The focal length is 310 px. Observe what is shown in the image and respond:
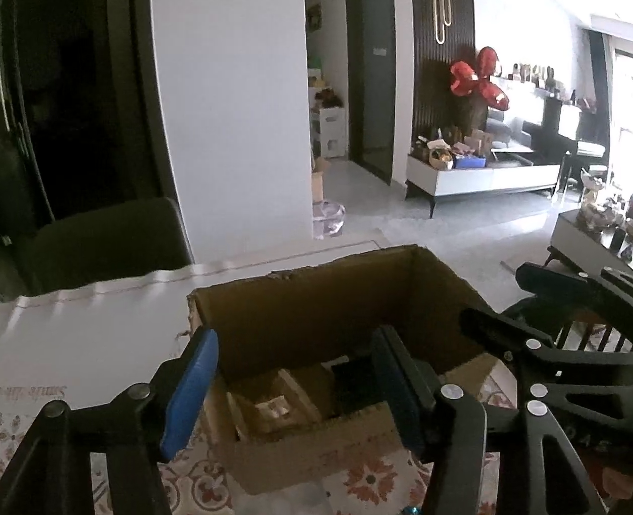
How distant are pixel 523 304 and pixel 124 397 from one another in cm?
55.4

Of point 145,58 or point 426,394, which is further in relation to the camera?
point 145,58

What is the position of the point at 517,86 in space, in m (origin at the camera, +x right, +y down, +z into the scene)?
(1.965, -1.603, 2.179)

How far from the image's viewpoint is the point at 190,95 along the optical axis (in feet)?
3.262

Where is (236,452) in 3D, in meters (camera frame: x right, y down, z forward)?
(-0.045, 0.114, 0.151)

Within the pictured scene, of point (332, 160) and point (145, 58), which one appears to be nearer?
point (145, 58)

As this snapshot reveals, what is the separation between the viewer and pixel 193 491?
22.7 centimetres

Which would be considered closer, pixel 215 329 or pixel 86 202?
pixel 215 329

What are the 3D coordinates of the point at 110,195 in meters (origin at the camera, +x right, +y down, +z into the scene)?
(-0.978, -0.296, 1.227)

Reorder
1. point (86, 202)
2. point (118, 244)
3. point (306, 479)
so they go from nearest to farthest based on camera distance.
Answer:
point (306, 479), point (118, 244), point (86, 202)

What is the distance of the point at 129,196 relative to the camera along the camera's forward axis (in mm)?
1275

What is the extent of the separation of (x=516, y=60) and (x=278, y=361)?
3.335m

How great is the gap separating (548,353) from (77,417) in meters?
0.162

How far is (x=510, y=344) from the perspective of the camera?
115 mm

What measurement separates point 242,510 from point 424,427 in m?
0.263

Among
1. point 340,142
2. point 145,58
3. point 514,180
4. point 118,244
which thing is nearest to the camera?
point 118,244

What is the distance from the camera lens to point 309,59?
348.4cm

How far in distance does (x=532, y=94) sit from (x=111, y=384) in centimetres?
366.7

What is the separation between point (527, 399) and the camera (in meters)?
0.074

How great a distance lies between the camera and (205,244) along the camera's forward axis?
1.362 metres

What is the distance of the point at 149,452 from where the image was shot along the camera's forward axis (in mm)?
55

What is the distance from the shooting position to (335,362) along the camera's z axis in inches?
14.18

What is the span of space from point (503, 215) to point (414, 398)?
280.4 cm
